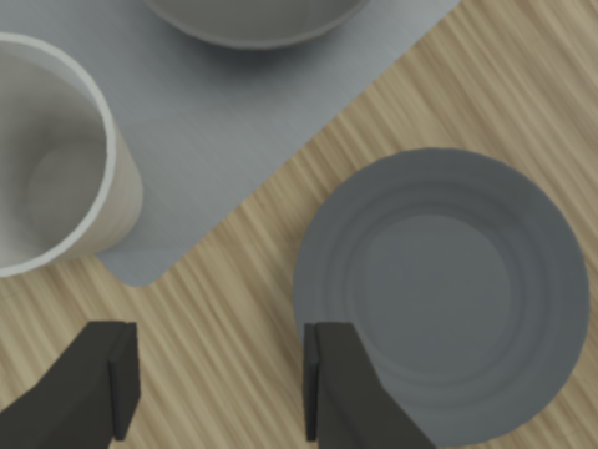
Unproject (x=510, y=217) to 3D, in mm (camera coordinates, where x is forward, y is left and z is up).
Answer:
(316, -110, 4)

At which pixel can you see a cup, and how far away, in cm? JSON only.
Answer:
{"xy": [1, 159], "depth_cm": 28.8}

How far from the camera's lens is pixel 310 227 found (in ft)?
0.99

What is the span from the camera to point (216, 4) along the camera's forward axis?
327mm

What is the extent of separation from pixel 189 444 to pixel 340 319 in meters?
0.10

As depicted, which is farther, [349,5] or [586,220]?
[586,220]

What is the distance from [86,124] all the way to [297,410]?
182 millimetres

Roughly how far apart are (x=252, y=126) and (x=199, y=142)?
1.18 inches

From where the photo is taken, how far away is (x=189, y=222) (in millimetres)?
321

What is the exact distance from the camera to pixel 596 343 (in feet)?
1.06

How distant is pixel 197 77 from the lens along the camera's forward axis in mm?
329

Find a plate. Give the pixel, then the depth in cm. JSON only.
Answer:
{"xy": [450, 288], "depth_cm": 31.9}

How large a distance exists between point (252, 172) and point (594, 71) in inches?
7.80

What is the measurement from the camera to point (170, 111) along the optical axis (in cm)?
32.7

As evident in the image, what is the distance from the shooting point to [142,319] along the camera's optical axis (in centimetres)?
31.5

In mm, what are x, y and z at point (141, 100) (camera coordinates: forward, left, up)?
(327, 87, 68)

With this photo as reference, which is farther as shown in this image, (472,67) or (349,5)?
(472,67)

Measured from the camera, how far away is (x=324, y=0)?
32.5cm
